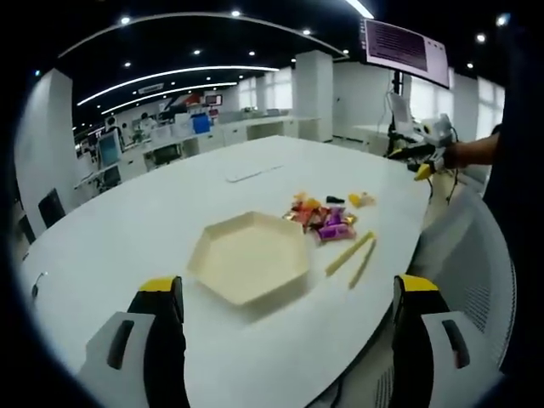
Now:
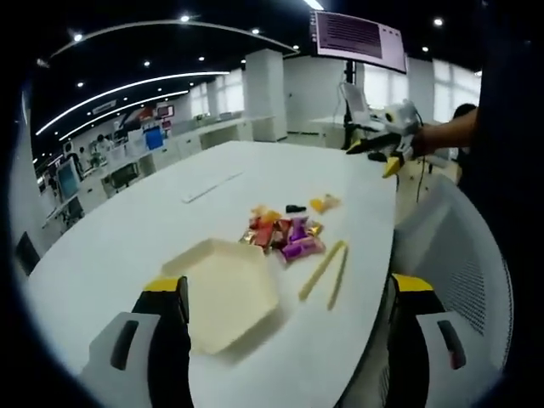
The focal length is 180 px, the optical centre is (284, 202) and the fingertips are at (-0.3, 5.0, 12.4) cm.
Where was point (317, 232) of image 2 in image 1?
[352, 222]
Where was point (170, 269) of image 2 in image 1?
[211, 233]
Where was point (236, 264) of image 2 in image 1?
[273, 236]
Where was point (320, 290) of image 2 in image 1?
[345, 270]
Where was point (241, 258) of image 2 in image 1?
[279, 232]
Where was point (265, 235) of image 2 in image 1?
[305, 216]
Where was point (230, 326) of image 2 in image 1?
[256, 285]
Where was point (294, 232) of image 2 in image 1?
[331, 218]
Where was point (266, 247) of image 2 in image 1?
[305, 227]
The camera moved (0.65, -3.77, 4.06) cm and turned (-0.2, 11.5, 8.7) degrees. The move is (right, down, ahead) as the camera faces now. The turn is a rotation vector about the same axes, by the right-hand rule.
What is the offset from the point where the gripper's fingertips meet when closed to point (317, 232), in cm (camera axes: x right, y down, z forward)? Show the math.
Same point in image 1: (352, 222)
Lens distortion: small
Without the rotation = (352, 222) rotated by (0.2, -11.5, -8.7) degrees = (315, 213)
Shift in y = 213 - 232 = -19 px
Pixels from centre = 213 - 202 = 11 px
Depth = (focal length · move down - pixels from centre · move ahead) / shift = (180 · (-3.77) - 11 · 4.06) / (-19) = (-678.6 - 44.66) / (-19) = -723.26 / (-19) = 38.1 cm
Right of the camera ≈ 7.1 cm
Down from the camera ≈ 6.5 cm
From the fingertips = (right, down, depth) - fingertips = (7.1, 6.5, 38.1) - (-0.3, 5.0, 12.4) = (7.4, 1.5, 25.7) cm
Between the fingers? no
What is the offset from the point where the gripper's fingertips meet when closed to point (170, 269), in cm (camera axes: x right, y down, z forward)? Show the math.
Same point in image 1: (211, 233)
Lens distortion: too large to triangulate
Depth by eye ≈ 27.0 cm
Right of the camera ≈ -21.4 cm
Down from the camera ≈ 12.7 cm
From the fingertips = (right, down, depth) - fingertips = (-21.4, 12.7, 27.0) - (-0.3, 5.0, 12.4) = (-21.1, 7.7, 14.6) cm
Between the fingers? no
